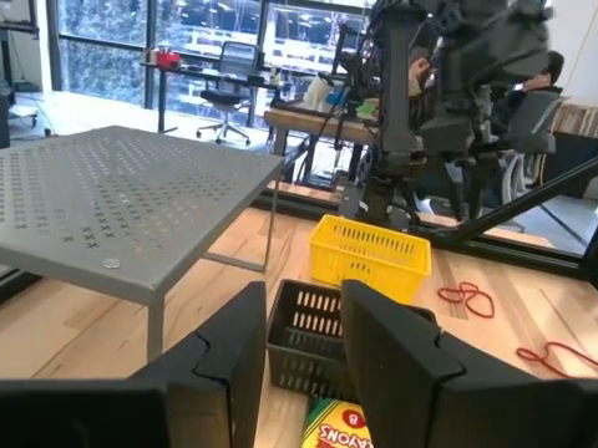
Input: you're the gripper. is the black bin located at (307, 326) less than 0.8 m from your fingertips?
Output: yes
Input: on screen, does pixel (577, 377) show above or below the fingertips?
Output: below
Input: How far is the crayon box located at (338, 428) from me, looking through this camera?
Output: 0.308 m
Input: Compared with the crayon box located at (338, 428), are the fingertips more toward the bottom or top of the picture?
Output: top
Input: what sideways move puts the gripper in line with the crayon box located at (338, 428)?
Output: right: 0.040 m
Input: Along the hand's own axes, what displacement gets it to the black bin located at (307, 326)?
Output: right: 0.026 m, down: 0.186 m, forward: 0.266 m
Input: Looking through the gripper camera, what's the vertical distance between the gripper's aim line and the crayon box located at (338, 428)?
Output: down: 0.195 m
